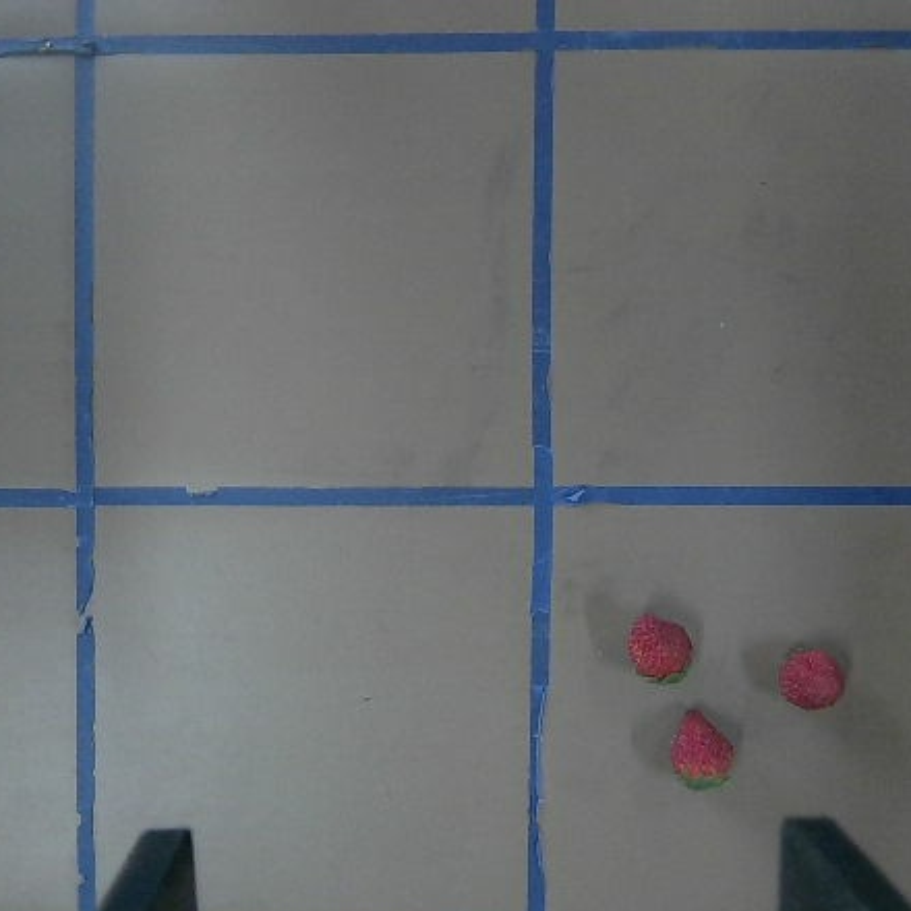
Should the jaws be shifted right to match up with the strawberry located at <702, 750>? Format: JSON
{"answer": true}
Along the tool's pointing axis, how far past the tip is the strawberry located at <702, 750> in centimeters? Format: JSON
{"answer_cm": 32.0}
